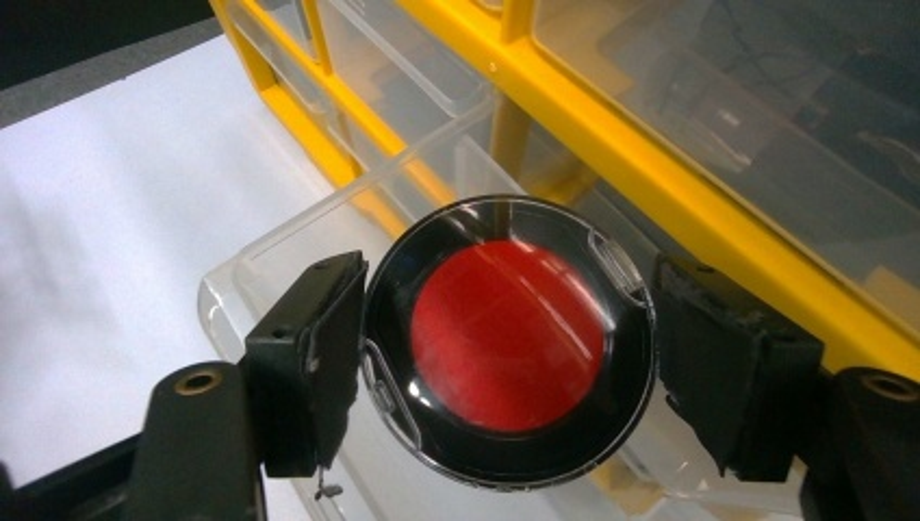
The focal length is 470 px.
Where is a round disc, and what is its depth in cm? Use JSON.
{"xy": [506, 337], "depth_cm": 8.2}
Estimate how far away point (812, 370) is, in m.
0.06
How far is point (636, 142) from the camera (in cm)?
10.4
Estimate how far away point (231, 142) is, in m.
0.38
